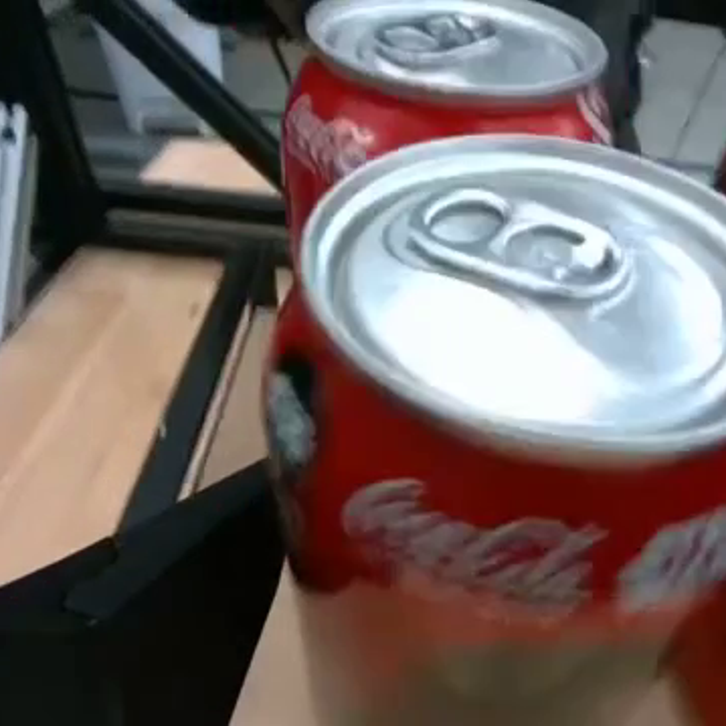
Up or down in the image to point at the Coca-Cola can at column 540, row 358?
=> Up
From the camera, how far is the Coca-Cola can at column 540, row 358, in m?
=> Approximately 0.065 meters
